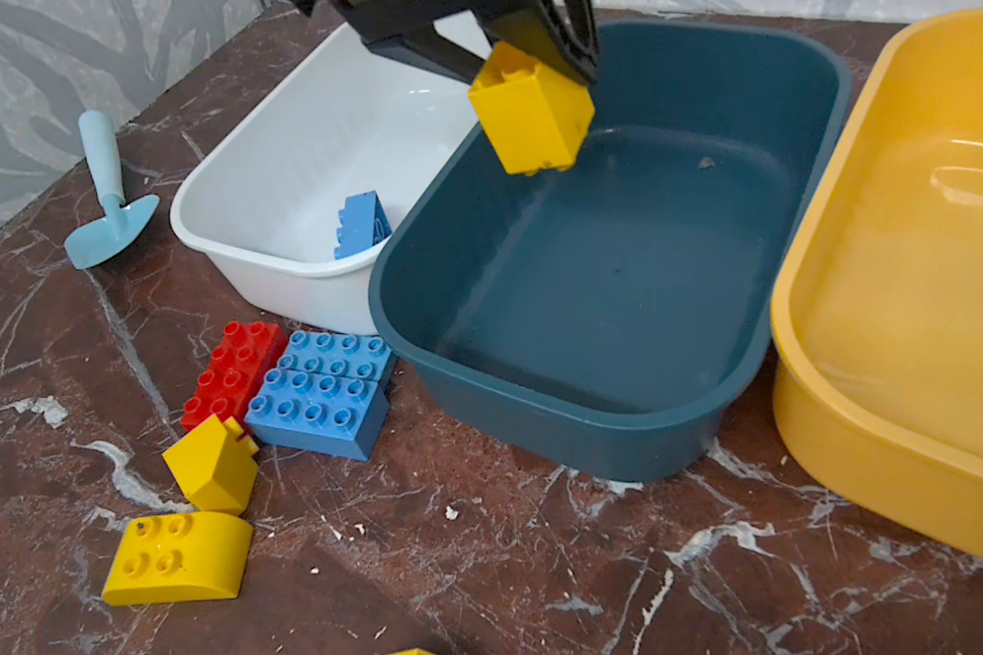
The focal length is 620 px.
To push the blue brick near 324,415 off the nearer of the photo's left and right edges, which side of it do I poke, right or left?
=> right
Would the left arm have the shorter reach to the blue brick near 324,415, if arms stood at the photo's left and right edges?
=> yes
